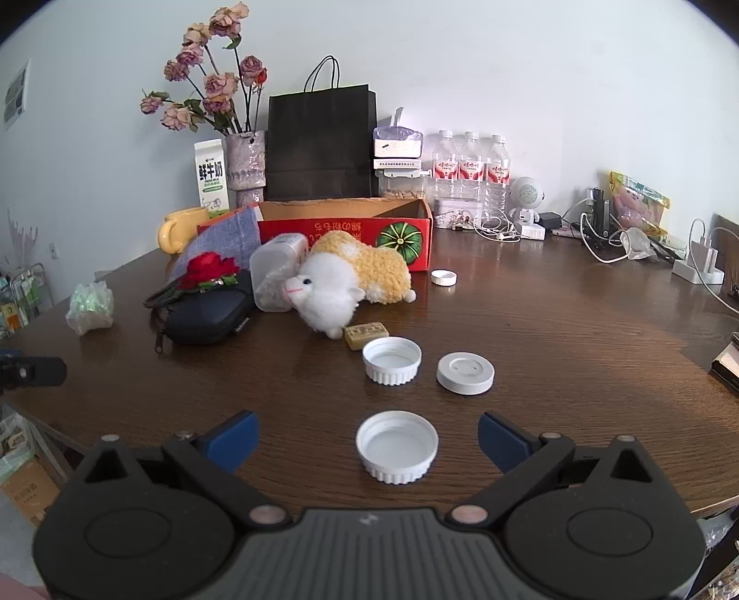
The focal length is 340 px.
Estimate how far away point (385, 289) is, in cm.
33.0
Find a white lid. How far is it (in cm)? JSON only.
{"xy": [465, 374], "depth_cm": 23.1}
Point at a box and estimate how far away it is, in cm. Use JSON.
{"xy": [398, 224], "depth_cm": 40.9}
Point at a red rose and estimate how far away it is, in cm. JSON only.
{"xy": [206, 267], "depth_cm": 30.2}
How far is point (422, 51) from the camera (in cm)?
62.3
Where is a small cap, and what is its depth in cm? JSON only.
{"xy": [442, 278], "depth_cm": 39.6}
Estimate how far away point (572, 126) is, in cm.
64.0
